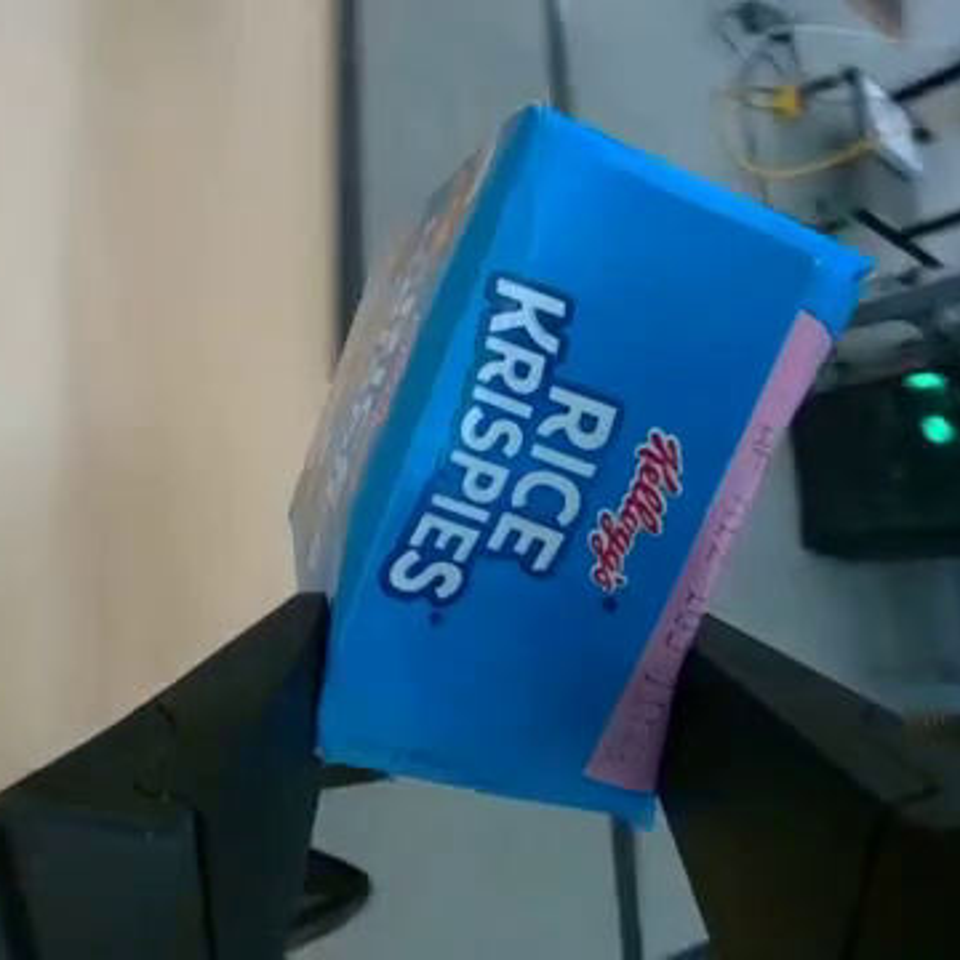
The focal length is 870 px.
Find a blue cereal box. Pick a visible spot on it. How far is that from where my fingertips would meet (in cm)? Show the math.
Where the fingertips would meet: at (485, 635), depth ≈ 10.9 cm
Blue cereal box: at (598, 321), depth ≈ 8.8 cm
Forward = object depth - fingertip depth = 8.8 - 10.9 = -2.1 cm
Right of the fingertips ≈ 1.0 cm
Down from the fingertips ≈ -3.5 cm
Straight-line distance = √(forward² + right² + down²) = √((-2.1)² + 1.0² + (-3.5)²) = 4.2 cm
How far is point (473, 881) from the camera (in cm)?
147.8
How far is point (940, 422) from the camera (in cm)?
240.3
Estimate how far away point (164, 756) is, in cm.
6.5
